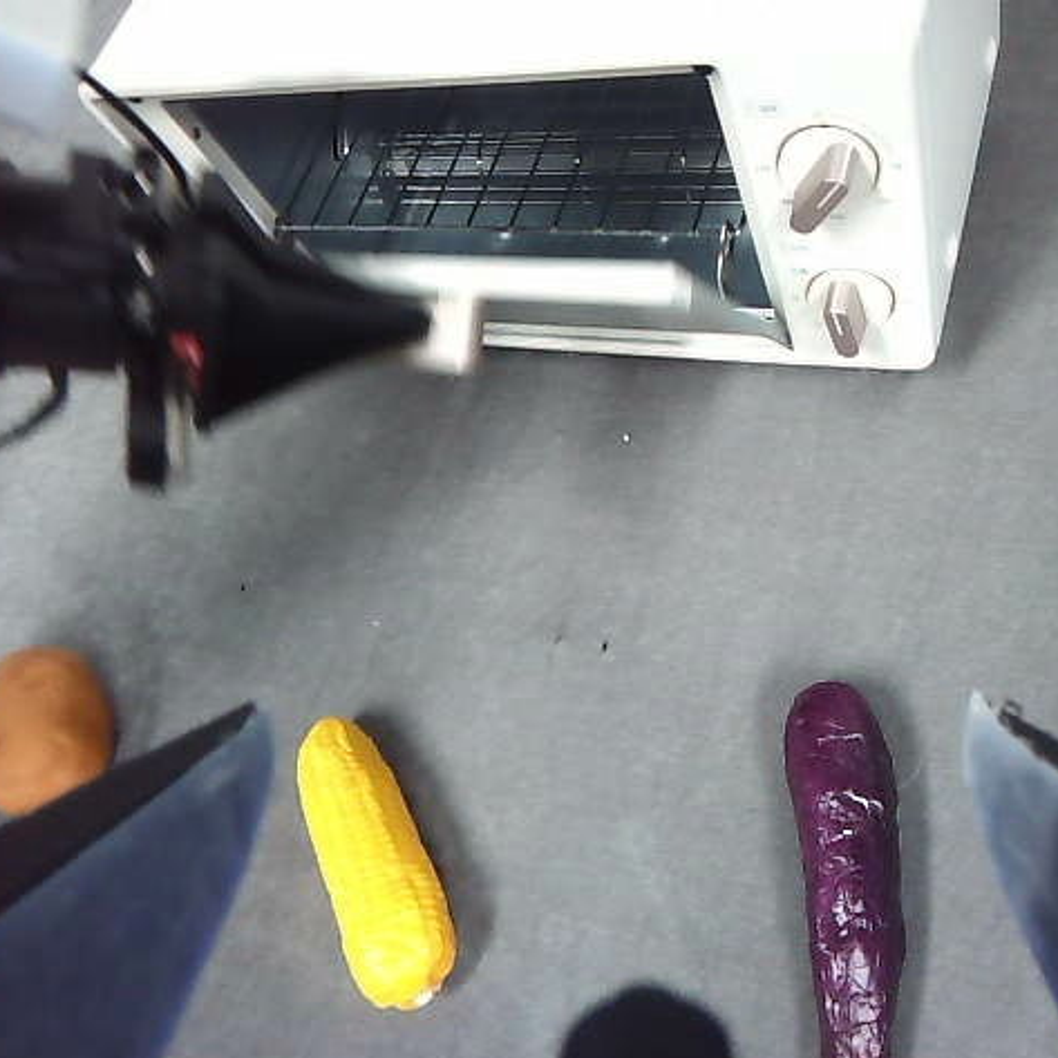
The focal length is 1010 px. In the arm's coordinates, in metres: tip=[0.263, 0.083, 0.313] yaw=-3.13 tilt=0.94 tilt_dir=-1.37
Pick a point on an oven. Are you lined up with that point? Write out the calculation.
Oven: pixel (886, 133)
Going straight down, the gripper lands at: (816, 991)
Gap right in the picture ≈ 0.059 m
Gap up in the picture ≈ 0.245 m
Picture right, in the arm's axes = (cos(yaw), sin(yaw)) = (cos(-3.13), sin(-3.13)) = (-1.000, -0.012)
Picture up, in the arm's axes = (-sin(yaw), cos(yaw)) = (0.012, -1.000)
Move = gap right × picture right + gap up × picture up = 0.059 × (-1.000, -0.012) + 0.245 × (0.012, -1.000) = (-0.056, -0.246) m
New position = tip + move = (0.263, 0.083) + (-0.056, -0.246) = (0.207, -0.163) m
Length of the move = √((-0.056)² + (-0.246)²) = 0.252 m
Lined up (within 0.02 m)? 0.252 ≥ 0.02, so no
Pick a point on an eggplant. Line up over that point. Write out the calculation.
Eggplant: pixel (848, 877)
Going straight down, the gripper lands at: (816, 991)
Gap right in the picture ≈ 0.015 m
Gap up in the picture ≈ 0.037 m
Picture right, in the arm's axes = (cos(yaw), sin(yaw)) = (cos(-3.13), sin(-3.13)) = (-1.000, -0.012)
Picture up, in the arm's axes = (-sin(yaw), cos(yaw)) = (0.012, -1.000)
Move = gap right × picture right + gap up × picture up = 0.015 × (-1.000, -0.012) + 0.037 × (0.012, -1.000) = (-0.015, -0.037) m
New position = tip + move = (0.263, 0.083) + (-0.015, -0.037) = (0.248, 0.046) m
Length of the move = √((-0.015)² + (-0.037)²) = 0.040 m
Lined up before moving (within 0.02 m)? 0.040 ≥ 0.02, so no
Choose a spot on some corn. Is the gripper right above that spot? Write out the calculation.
Corn: pixel (374, 864)
Going straight down, the gripper lands at: (816, 991)
Gap right in the picture ≈ -0.173 m
Gap up in the picture ≈ 0.051 m
Picture right, in the arm's axes = (cos(yaw), sin(yaw)) = (cos(-3.13), sin(-3.13)) = (-1.000, -0.012)
Picture up, in the arm's axes = (-sin(yaw), cos(yaw)) = (0.012, -1.000)
Move = gap right × picture right + gap up × picture up = -0.173 × (-1.000, -0.012) + 0.051 × (0.012, -1.000) = (0.174, -0.049) m
New position = tip + move = (0.263, 0.083) + (0.174, -0.049) = (0.437, 0.034) m
Length of the move = √(0.174² + (-0.049)²) = 0.181 m
Lined up (within 0.02 m)? 0.181 ≥ 0.02, so no
